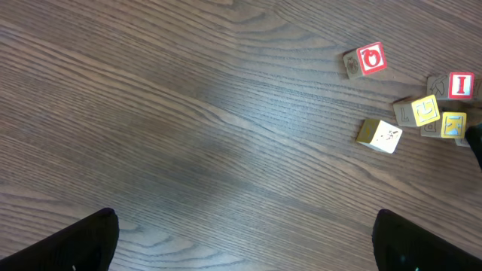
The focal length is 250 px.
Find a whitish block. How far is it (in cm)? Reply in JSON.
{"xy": [379, 135], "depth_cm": 27.2}
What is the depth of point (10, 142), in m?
0.27
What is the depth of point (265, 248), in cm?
30.2
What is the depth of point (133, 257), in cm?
28.7
